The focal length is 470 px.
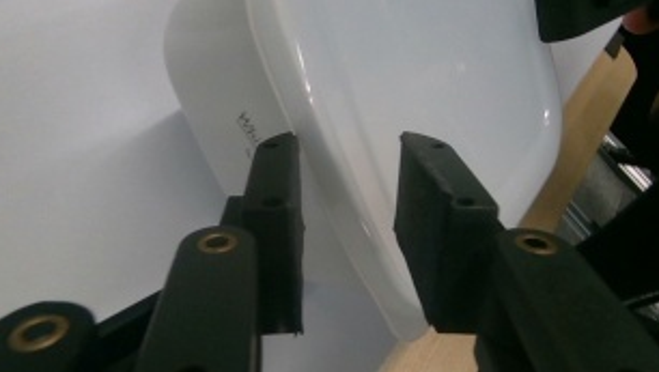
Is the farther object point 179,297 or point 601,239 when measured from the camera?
point 601,239

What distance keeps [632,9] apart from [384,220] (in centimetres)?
12.7

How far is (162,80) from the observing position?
7.06 inches

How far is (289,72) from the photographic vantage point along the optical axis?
103 millimetres

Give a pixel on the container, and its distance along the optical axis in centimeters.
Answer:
(401,46), 13.3 centimeters

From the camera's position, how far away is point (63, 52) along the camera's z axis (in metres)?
0.165

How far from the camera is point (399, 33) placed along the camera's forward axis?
5.20 inches

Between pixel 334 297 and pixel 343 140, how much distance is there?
85 mm

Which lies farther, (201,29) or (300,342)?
(300,342)

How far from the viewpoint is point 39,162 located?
0.146 metres

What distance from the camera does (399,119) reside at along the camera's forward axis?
134 millimetres

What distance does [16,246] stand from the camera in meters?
0.134

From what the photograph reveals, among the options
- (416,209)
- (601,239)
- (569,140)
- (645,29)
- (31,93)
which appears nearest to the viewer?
(416,209)

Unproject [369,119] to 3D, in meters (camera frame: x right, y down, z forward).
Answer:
(0.010, -0.017, 0.121)

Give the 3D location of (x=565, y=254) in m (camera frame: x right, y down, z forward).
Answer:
(0.036, 0.011, 0.072)

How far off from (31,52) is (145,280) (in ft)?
0.294

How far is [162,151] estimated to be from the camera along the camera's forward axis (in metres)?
0.167

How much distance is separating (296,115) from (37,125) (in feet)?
0.322
